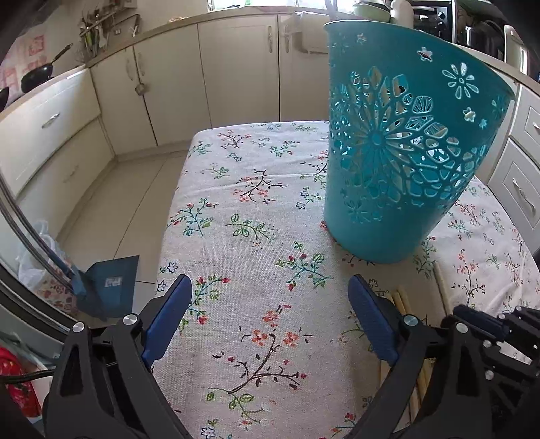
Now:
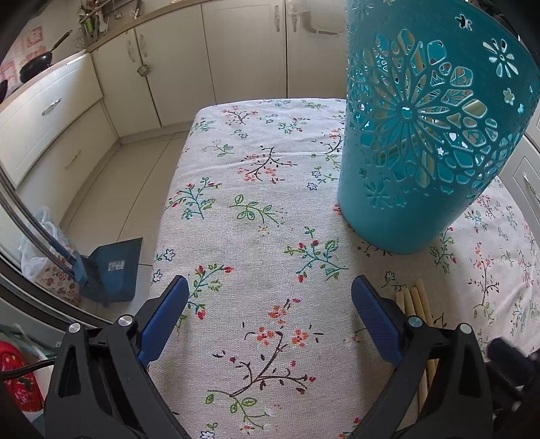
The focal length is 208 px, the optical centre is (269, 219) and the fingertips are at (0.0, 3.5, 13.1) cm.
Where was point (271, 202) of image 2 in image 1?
[263, 221]
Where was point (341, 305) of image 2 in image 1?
[328, 310]
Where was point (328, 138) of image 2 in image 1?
[316, 160]
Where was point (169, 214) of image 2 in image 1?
[171, 231]
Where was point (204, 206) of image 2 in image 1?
[203, 224]
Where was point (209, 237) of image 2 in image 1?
[208, 252]
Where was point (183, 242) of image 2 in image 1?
[185, 256]
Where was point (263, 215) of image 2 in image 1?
[257, 232]
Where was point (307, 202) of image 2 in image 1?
[296, 219]
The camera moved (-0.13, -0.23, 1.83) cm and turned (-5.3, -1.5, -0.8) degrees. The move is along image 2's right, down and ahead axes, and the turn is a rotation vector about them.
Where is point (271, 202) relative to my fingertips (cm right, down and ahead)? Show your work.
Match in image 1: (263, 221)
Lens distortion: small
Corrected for the turn = (263, 221) rotated by (5.3, 1.5, 0.8) degrees = (269, 202)
Parallax in x = 269 - 271 = -2 px, too small to triangulate
Estimated depth ≈ 16.5 cm
Right of the camera = (x - centre x) × depth / focal length = (271 - 269) × 16.5 / 208 = 0.2 cm
Down from the camera = (y - centre y) × depth / focal length = (202 - 219) × 16.5 / 208 = -1.3 cm
Offset = (right, down, depth) - fingertips = (0.2, -1.3, 16.5) - (0.0, 3.5, 13.1) = (0.2, -4.8, 3.4) cm
Between the fingers? no
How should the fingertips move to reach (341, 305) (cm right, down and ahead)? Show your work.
Match in image 1: (328, 310)
Lens distortion: significant, but it mostly cancels in the depth
Corrected for the turn = (328, 310) rotated by (5.3, 1.5, 0.8) degrees = (331, 289)
Parallax in y = 289 - 305 = -16 px
Pixels from centre = 289 - 219 = 70 px
Depth = (focal length × move down - pixels from centre × move ahead) / parallax = (208 × (-0.23) - 70 × 1.83) / (-16) = (-47.84 - 128.1) / (-16) = -175.94 / (-16) = 11.0 cm
Right of the camera ≈ 4.3 cm
Down from the camera ≈ 5.1 cm
Offset = (right, down, depth) - fingertips = (4.3, 5.1, 11.0) - (0.0, 3.5, 13.1) = (4.3, 1.6, -2.1) cm
Between the fingers? maybe
